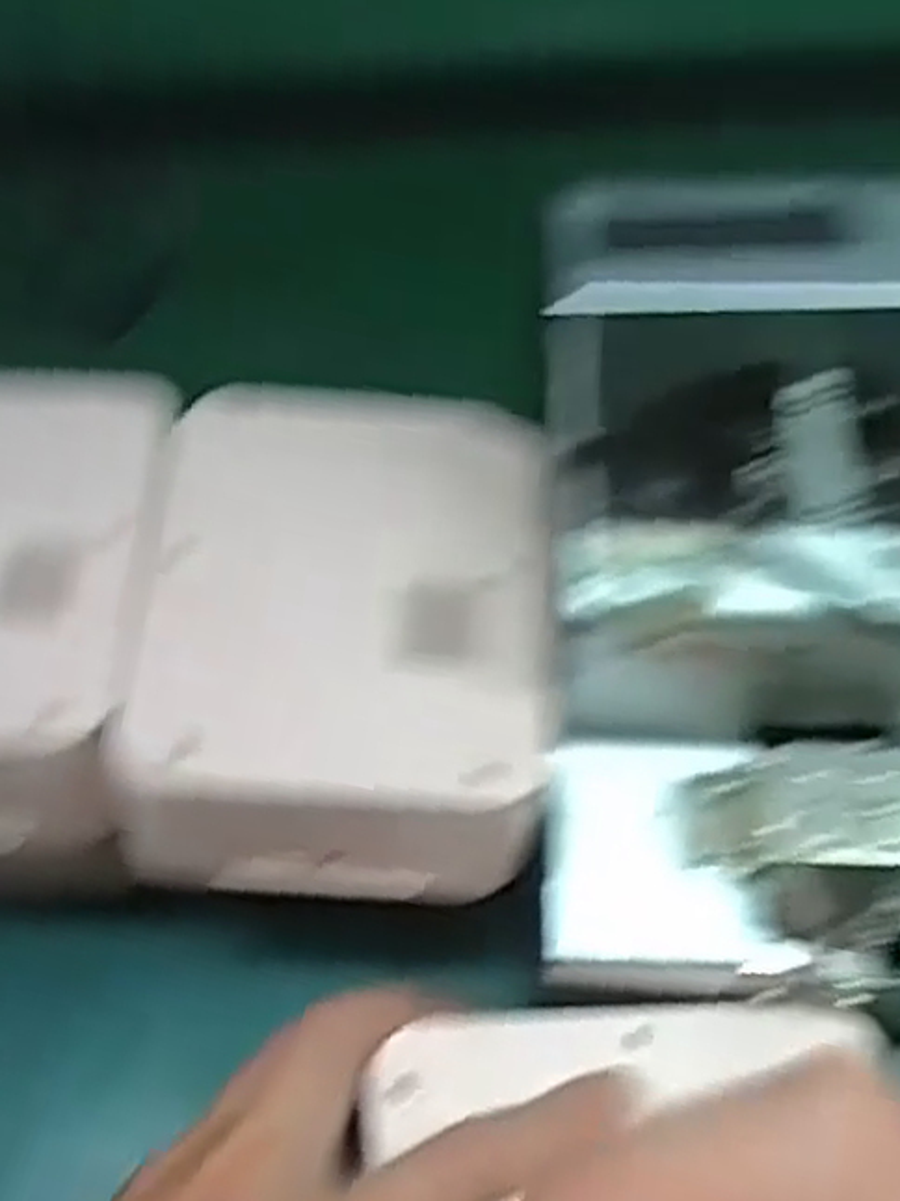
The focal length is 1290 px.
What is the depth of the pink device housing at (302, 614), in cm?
32.3
